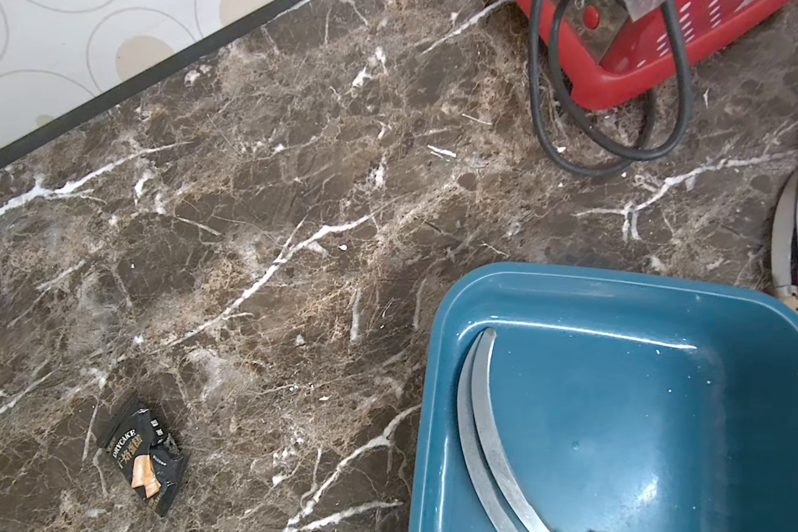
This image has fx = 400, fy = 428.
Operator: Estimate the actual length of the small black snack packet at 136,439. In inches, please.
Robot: Roughly 3.1 inches
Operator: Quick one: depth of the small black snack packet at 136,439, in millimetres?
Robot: Roughly 307 millimetres
